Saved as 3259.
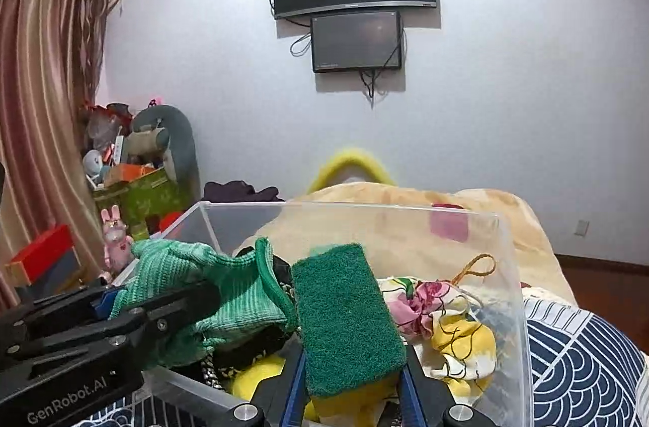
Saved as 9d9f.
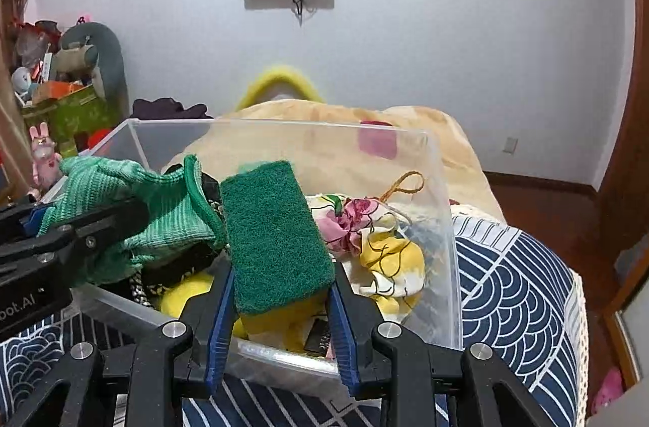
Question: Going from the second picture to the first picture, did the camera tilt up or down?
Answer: up

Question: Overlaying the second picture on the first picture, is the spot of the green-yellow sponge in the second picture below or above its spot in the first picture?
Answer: above

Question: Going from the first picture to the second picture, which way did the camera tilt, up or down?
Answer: down

